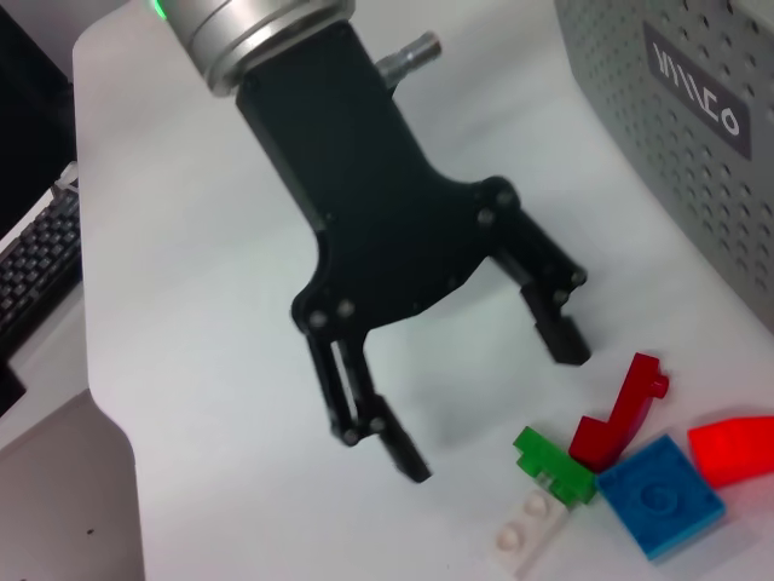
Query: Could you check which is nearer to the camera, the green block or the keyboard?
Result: the green block
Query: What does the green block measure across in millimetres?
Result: about 16 mm
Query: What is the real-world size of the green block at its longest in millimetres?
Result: about 34 mm
